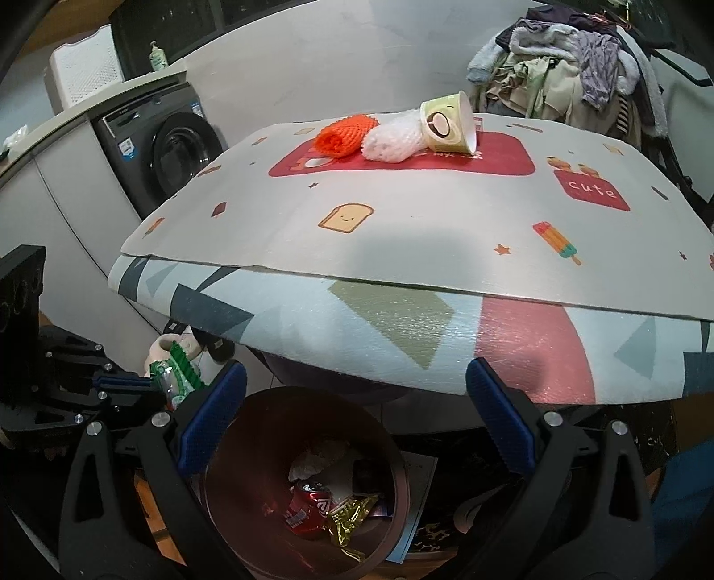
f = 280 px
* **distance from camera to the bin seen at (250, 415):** 31.3 centimetres.
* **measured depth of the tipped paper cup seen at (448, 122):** 26.2 centimetres.
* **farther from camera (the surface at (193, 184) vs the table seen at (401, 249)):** The surface at (193, 184).
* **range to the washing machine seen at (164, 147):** 83.7 centimetres.
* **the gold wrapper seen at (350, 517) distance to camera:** 31.7 centimetres.
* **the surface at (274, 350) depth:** 18.1 centimetres.
